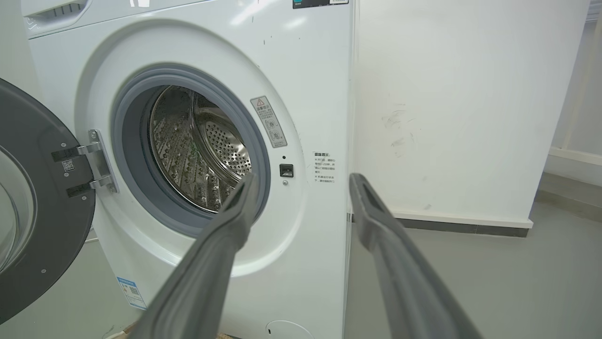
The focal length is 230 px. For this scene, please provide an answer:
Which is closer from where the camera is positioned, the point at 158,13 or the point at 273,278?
the point at 158,13

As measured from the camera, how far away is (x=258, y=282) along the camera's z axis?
1.528 ft

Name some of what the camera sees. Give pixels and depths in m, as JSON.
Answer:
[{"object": "white wall", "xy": [447, 117], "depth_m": 0.816}]

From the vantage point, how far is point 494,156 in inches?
31.94

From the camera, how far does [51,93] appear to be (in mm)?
434

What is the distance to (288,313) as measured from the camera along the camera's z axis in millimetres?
483

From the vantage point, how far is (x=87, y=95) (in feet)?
1.413

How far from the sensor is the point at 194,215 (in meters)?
0.537

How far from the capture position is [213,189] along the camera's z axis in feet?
2.537

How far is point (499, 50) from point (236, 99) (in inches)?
34.26

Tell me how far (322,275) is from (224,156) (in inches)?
23.17

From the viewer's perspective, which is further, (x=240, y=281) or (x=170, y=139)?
(x=170, y=139)

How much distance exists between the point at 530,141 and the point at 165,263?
118.1cm

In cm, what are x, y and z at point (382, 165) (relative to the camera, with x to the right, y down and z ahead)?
(33.6, -1.0, 93.2)

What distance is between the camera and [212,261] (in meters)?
0.067

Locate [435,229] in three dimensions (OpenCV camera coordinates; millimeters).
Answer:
(568, 257, 945)

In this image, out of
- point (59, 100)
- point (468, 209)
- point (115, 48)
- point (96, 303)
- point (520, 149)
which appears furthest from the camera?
point (468, 209)

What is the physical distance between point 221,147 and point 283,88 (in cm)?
58.9
